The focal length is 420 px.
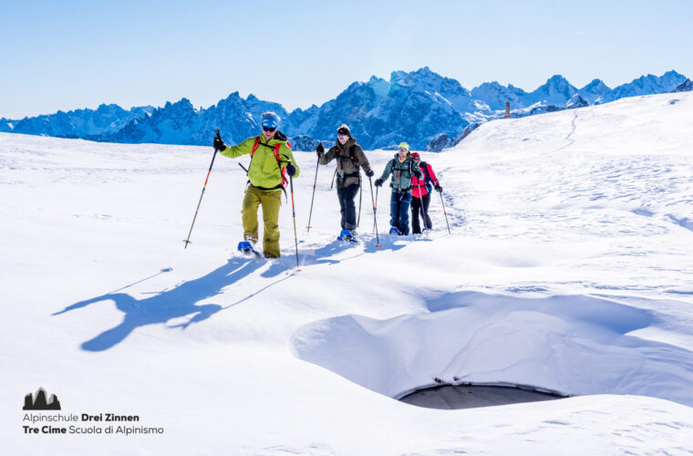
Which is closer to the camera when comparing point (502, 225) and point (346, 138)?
point (346, 138)

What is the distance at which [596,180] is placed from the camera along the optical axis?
1523cm

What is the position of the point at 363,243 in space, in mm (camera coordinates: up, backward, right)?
(-306, -8117, 324)

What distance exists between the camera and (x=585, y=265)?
5984 millimetres

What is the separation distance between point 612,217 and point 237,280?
917 centimetres

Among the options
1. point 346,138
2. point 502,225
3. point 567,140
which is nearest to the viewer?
point 346,138

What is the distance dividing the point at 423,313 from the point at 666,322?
221 centimetres

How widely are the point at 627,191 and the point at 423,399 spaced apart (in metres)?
11.9

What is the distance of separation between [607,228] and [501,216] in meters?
3.17

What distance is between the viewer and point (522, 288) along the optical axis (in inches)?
187

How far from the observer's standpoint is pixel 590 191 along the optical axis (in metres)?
13.8

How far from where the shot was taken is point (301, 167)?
22.4m

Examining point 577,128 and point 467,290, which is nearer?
point 467,290

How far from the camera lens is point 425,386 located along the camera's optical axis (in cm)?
409

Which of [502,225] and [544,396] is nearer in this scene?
[544,396]

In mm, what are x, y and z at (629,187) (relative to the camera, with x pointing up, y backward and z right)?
(1262, -13141, 8802)

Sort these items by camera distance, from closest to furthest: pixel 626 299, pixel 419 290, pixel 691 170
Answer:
pixel 626 299
pixel 419 290
pixel 691 170

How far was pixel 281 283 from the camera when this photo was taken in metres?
5.07

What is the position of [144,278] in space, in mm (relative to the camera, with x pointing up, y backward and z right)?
(-563, -4703, -2247)

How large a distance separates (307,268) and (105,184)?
10.1 metres

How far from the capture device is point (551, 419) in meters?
2.39

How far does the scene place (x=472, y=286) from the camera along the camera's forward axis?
5027 millimetres

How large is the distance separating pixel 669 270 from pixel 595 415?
3923 millimetres
